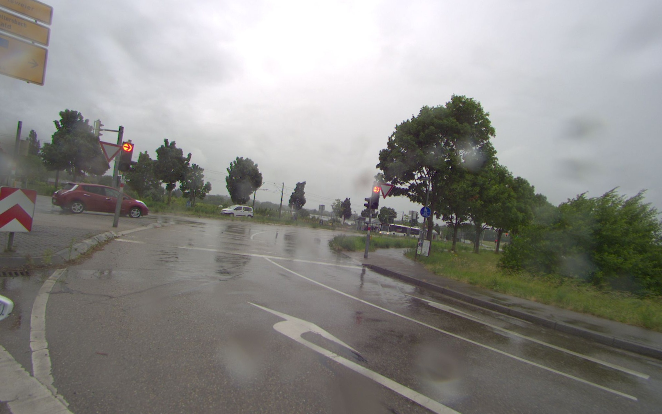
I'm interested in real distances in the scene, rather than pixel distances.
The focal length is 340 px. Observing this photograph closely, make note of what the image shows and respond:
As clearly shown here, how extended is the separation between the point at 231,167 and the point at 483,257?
38811 millimetres

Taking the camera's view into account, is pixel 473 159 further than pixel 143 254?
Yes

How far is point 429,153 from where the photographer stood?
66.5 feet

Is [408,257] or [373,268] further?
[408,257]

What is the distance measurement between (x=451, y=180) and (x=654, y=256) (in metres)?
10.5

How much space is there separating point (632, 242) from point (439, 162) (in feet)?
30.6

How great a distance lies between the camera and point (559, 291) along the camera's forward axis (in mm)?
9503

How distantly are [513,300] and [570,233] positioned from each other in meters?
9.26

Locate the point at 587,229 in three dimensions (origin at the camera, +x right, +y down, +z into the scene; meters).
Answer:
(11.72, 0.61, 15.65)

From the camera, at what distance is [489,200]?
90.6 ft

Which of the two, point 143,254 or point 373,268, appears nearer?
point 143,254

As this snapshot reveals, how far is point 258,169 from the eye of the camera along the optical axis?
54.8 meters

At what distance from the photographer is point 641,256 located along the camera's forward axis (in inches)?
591

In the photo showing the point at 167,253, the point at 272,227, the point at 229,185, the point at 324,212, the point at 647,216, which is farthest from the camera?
the point at 324,212

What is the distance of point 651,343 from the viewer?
665 centimetres

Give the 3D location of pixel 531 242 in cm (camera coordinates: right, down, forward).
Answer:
(1134, 143, 1937)

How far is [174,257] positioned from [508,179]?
3410 cm

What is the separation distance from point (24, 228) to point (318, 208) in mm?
61174

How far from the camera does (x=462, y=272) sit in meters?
13.7

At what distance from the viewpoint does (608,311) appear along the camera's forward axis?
8.85 meters

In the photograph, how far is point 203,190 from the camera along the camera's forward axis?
6525 cm

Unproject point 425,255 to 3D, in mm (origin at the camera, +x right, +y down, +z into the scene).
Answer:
(5168, 2109, 18849)

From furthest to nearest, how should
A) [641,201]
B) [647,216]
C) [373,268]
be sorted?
[641,201]
[647,216]
[373,268]
